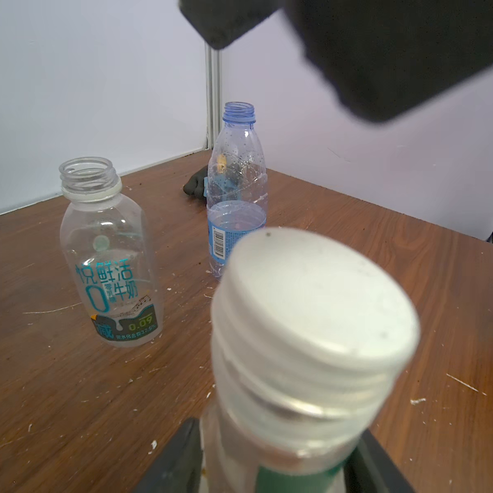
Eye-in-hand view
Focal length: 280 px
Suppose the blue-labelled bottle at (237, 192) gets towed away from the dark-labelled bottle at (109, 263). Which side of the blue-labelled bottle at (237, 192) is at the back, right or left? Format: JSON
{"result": "left"}
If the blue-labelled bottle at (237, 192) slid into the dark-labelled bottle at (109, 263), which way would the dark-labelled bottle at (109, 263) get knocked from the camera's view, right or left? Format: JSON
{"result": "left"}
